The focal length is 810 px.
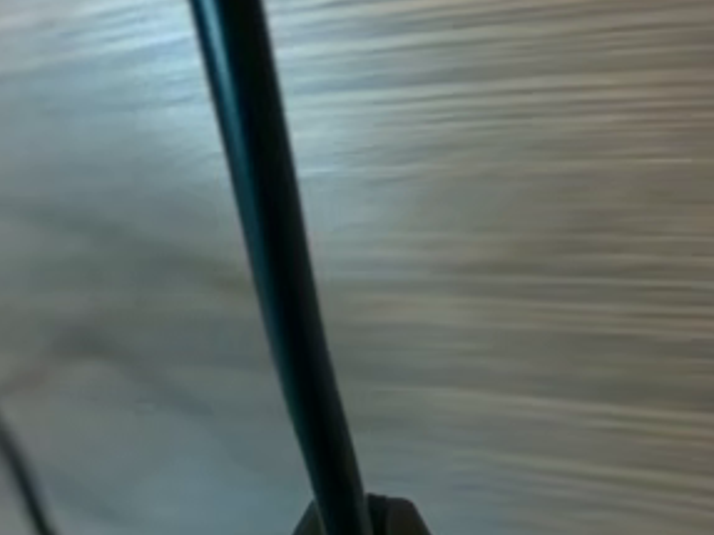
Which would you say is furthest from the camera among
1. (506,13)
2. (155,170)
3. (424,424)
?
(155,170)

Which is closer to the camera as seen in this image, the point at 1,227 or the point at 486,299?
the point at 486,299

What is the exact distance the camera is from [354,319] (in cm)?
18.3

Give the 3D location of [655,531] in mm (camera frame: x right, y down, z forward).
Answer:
(60, 53, 162)

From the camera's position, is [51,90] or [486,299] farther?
[51,90]

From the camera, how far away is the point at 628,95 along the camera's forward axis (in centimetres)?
15.2

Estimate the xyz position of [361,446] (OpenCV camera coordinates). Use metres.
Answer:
(0.001, 0.041, 0.187)

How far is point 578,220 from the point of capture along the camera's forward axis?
159 mm

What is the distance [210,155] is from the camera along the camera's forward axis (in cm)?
19.3

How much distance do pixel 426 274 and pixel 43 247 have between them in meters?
0.110

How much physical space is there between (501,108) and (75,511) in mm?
161

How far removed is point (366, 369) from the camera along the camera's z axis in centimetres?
18.3

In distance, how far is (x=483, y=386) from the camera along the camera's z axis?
0.566 ft

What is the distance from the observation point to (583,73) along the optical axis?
0.508 ft

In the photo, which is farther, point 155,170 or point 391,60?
point 155,170

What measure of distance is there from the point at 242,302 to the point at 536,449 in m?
0.076

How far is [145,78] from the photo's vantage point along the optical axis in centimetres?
19.8

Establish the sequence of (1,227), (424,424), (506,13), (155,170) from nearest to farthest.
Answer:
(506,13)
(424,424)
(155,170)
(1,227)

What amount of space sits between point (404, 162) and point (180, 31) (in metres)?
0.065

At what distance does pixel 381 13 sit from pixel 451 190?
0.041 m

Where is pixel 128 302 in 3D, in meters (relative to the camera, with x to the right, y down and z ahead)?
(-0.059, 0.009, 0.209)

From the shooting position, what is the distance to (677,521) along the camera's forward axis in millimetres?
160

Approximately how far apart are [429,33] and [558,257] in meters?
0.053
